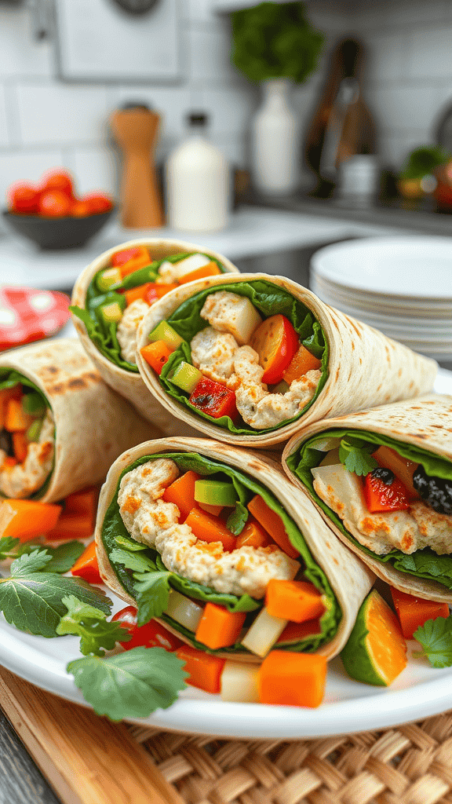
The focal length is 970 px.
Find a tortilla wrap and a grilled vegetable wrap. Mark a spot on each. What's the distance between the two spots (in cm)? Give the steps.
Tortilla wrap: pixel (342, 363), depth ≈ 40.0 cm
Grilled vegetable wrap: pixel (257, 399), depth ≈ 40.9 cm
Difference across the image ≈ 3.8 cm
Depth difference = 40.9 − 40.0 = 0.9 cm
Distance = √(difference across the image² + depth difference²) = √(3.8² + 0.9²) = 3.9 cm
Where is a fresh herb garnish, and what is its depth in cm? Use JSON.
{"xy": [130, 681], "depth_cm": 36.4}
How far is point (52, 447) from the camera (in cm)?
46.1
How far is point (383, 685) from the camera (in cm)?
37.0
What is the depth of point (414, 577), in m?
0.401
